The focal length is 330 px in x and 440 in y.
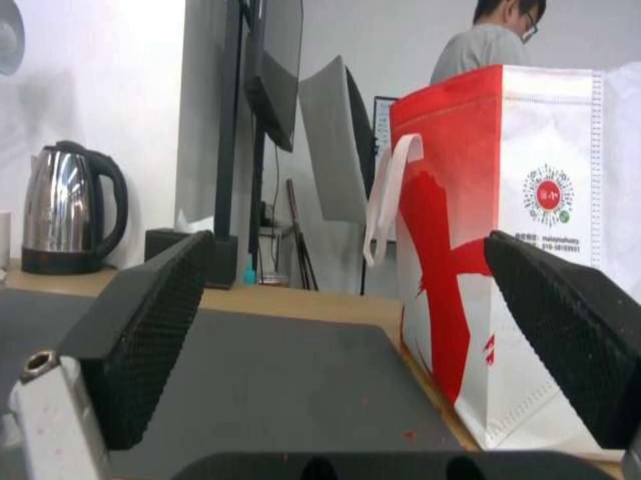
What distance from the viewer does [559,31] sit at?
9.093 feet

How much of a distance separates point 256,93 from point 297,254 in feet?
7.224

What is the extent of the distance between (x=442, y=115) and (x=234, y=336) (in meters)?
0.398

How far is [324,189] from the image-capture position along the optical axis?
2.235m

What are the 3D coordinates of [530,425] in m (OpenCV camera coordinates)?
(0.201, 0.133, 0.310)

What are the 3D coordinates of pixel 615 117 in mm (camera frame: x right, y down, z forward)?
(277, -90, 303)

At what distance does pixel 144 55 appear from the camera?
85.4 cm

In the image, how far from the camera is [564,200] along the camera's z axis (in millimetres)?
305

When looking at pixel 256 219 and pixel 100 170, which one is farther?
pixel 256 219

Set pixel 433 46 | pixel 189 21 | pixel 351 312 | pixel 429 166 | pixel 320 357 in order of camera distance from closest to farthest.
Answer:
1. pixel 429 166
2. pixel 320 357
3. pixel 351 312
4. pixel 189 21
5. pixel 433 46

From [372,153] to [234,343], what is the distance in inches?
70.06

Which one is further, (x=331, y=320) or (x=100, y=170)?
(x=100, y=170)

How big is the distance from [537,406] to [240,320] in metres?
0.473

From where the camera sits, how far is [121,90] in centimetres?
85.8

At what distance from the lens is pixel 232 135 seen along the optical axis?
1.017 metres

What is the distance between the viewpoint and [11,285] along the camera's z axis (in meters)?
0.629

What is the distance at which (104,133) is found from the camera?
0.866 meters

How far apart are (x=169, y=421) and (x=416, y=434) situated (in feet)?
0.791

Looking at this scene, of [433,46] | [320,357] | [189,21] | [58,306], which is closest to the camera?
[320,357]

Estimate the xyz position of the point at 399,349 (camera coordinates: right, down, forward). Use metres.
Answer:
(0.135, 0.142, 0.571)

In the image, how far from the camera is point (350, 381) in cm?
42.5

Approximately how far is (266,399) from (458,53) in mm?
1120

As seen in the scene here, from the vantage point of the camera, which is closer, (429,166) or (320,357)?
(429,166)
